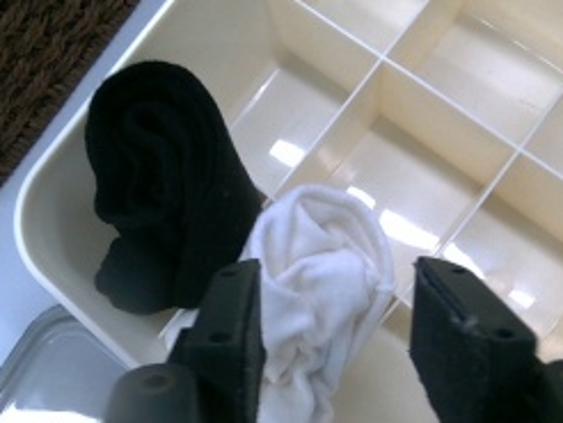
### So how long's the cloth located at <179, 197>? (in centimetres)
7.9 cm.

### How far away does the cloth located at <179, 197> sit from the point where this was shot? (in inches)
6.1 in.

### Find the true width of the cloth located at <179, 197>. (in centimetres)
4.7 cm.

